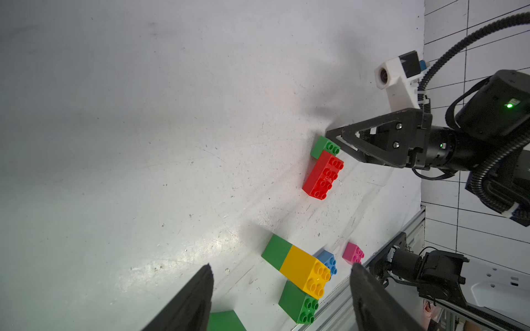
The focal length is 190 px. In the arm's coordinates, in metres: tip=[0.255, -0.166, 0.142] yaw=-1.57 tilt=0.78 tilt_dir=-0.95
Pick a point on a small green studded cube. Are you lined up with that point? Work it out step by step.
Small green studded cube: at (297, 302)
Spot straight below the gripper: (198, 214)
Offset right in the image ≈ 0.113 m
Offset up in the image ≈ -0.125 m
Image right, in the arm's axes = (cos(yaw), sin(yaw)) = (cos(-1.57), sin(-1.57)) = (0.001, -1.000)
Image up, in the arm's axes = (-sin(yaw), cos(yaw)) = (1.000, 0.001)
Move = offset right * image right + offset up * image up = 0.113 * (0.001, -1.000) + (-0.125) * (1.000, 0.001) = (-0.125, -0.113) m
Goal = tip + move = (0.255, -0.166) + (-0.125, -0.113) = (0.130, -0.279) m
Distance to move = sqrt((-0.125)^2 + (-0.113)^2) = 0.169 m
Lined up (within 0.02 m)? 0.169 >= 0.02, so no
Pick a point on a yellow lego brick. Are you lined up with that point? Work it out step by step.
Yellow lego brick: at (304, 270)
Spot straight below the gripper: (198, 214)
Offset right in the image ≈ 0.084 m
Offset up in the image ≈ -0.056 m
Image right, in the arm's axes = (cos(yaw), sin(yaw)) = (cos(-1.57), sin(-1.57)) = (0.001, -1.000)
Image up, in the arm's axes = (-sin(yaw), cos(yaw)) = (1.000, 0.001)
Move = offset right * image right + offset up * image up = 0.084 * (0.001, -1.000) + (-0.056) * (1.000, 0.001) = (-0.056, -0.084) m
Goal = tip + move = (0.255, -0.166) + (-0.056, -0.084) = (0.199, -0.250) m
Distance to move = sqrt((-0.056)^2 + (-0.084)^2) = 0.101 m
Lined up (within 0.02 m)? 0.101 >= 0.02, so no
